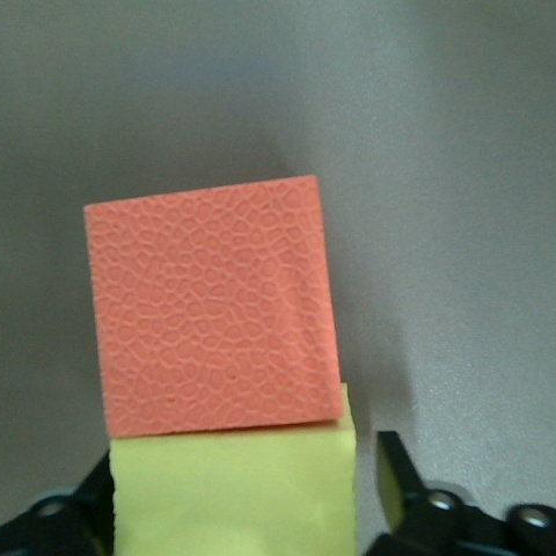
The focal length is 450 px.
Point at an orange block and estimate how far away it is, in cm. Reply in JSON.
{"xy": [216, 336], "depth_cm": 10.7}
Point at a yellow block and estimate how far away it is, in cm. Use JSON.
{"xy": [255, 491], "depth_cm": 10.7}
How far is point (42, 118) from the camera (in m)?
0.176
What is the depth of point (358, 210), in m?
0.168
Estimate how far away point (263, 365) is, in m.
0.106
